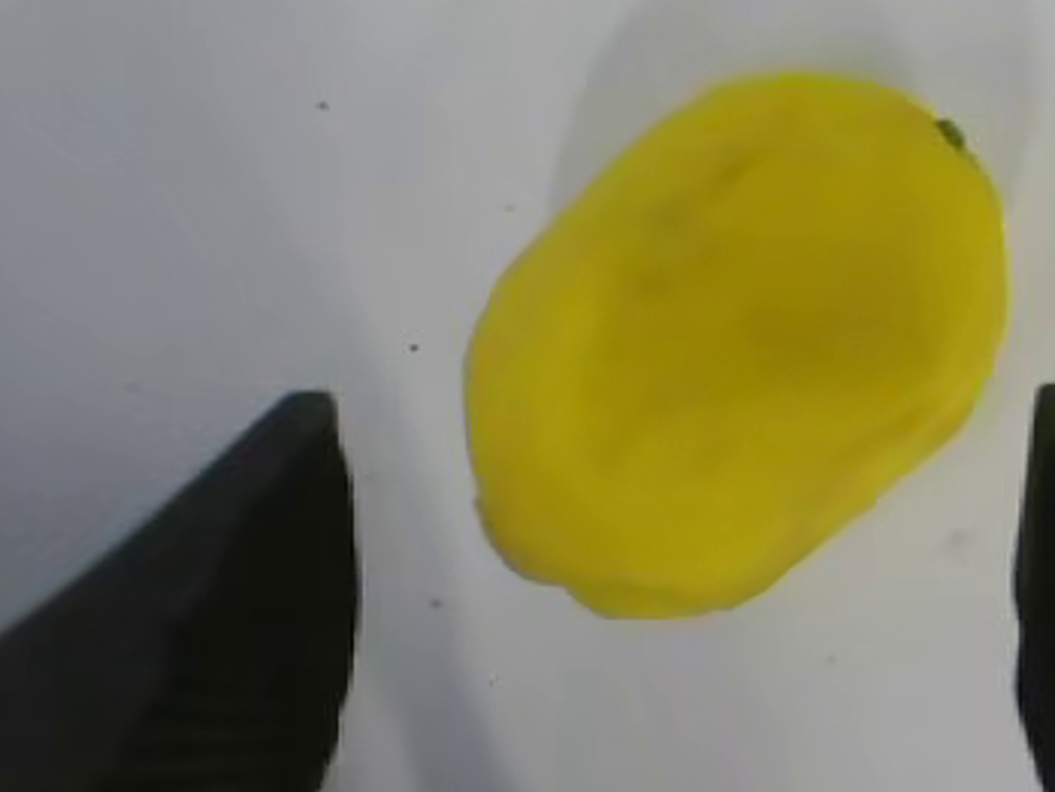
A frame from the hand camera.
Input: The yellow lemon at pixel <754, 324> — real length, in centimetres?
Output: roughly 6.8 cm
Input: width of the yellow lemon at pixel <754, 324>, in centimetres?
Output: roughly 4.8 cm
Input: Find the depth of the yellow lemon at pixel <754, 324>. I need it in centimetres.
Output: roughly 15.0 cm
